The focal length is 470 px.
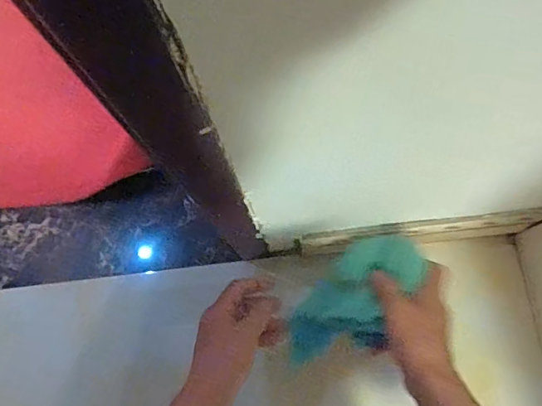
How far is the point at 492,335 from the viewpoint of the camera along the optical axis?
1.928 feet

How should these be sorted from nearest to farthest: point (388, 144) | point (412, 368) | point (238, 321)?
point (412, 368), point (238, 321), point (388, 144)

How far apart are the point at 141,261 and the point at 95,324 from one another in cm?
9.5

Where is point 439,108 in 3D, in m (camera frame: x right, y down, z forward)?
(0.171, -0.096, 0.475)

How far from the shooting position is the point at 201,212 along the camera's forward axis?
61.2 centimetres

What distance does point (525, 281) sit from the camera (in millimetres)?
577

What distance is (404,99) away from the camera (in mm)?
481

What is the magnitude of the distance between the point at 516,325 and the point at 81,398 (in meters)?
0.539

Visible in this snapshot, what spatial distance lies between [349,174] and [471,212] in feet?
0.451

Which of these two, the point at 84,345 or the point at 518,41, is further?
the point at 84,345

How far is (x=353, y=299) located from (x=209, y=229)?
0.776ft

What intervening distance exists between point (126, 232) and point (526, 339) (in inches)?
20.39

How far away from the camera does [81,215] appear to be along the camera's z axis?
0.625 meters

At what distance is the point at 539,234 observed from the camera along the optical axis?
561 mm

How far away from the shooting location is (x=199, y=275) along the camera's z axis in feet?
1.990

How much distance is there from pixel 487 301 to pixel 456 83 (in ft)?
0.967

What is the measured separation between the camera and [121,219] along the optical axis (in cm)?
61.4

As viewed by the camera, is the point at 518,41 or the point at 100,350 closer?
the point at 518,41

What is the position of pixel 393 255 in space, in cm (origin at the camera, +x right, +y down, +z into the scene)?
(12.7, 5.5, 48.5)

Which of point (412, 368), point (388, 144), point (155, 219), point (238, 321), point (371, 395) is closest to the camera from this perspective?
point (412, 368)

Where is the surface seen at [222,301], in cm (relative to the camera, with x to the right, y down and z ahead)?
(-4.7, 9.4, 44.6)

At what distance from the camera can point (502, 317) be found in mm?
586

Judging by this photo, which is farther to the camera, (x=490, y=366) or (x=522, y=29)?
(x=490, y=366)
